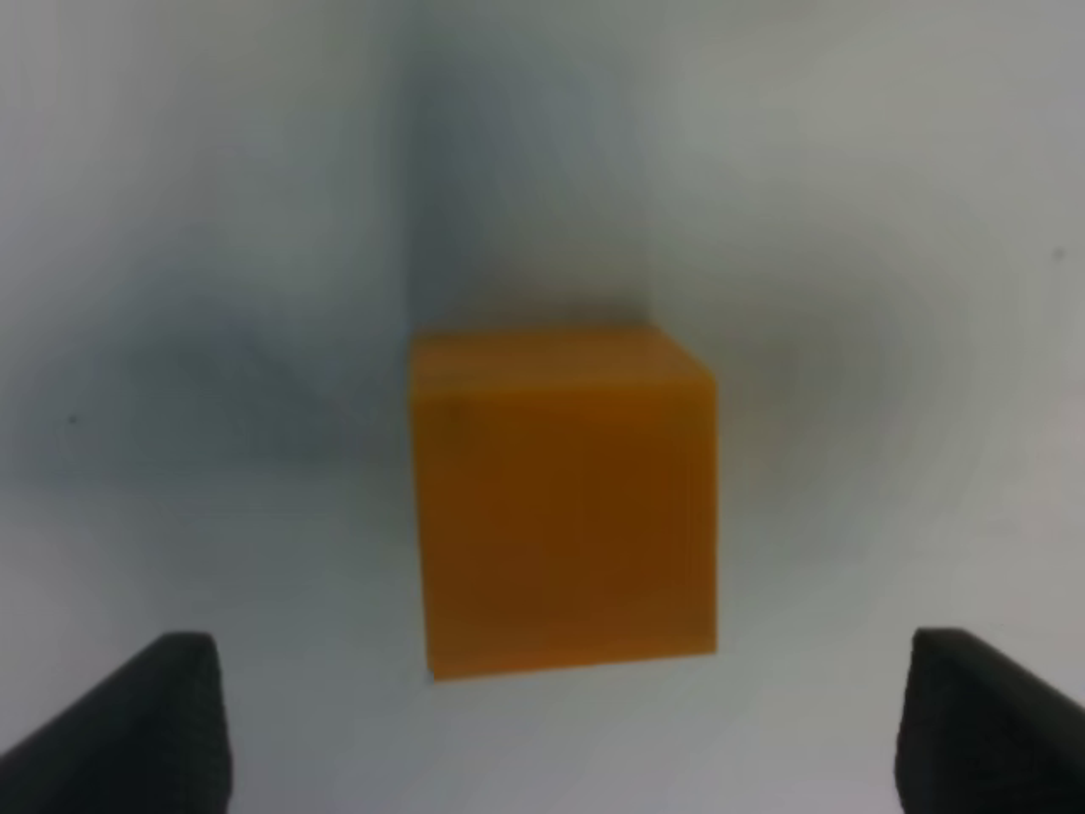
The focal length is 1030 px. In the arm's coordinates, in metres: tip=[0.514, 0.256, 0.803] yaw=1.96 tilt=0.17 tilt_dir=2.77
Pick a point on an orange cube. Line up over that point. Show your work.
Orange cube: at (567, 441)
Going straight down, the gripper lands at: (560, 595)
Error right in the picture ≈ 0.001 m
Error up in the picture ≈ 0.022 m
Picture right, in the arm's axes = (cos(yaw), sin(yaw)) = (cos(1.96), sin(1.96)) = (-0.379, 0.925)
Picture up, in the arm's axes = (-sin(yaw), cos(yaw)) = (-0.925, -0.379)
Move = error right × picture right + error up × picture up = 0.001 × (-0.379, 0.925) + 0.022 × (-0.925, -0.379) = (-0.021, -0.007) m
Target = tip + move = (0.514, 0.256) + (-0.021, -0.007) = (0.493, 0.249) m
Distance to move = √((-0.021)² + (-0.007)²) = 0.022 m
Already lined up (within 0.02 m)? 0.022 ≥ 0.02, so no
